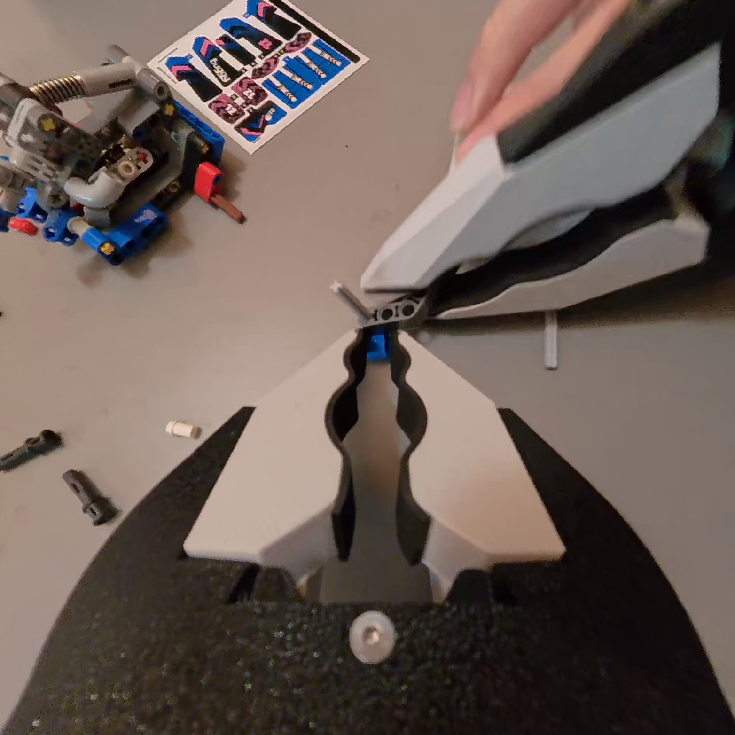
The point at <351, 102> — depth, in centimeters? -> 18.9 cm
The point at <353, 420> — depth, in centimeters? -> 10.9 cm
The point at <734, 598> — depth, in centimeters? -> 12.1 cm
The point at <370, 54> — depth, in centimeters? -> 19.7 cm
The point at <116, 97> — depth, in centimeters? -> 15.2 cm
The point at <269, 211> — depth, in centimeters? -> 17.5 cm
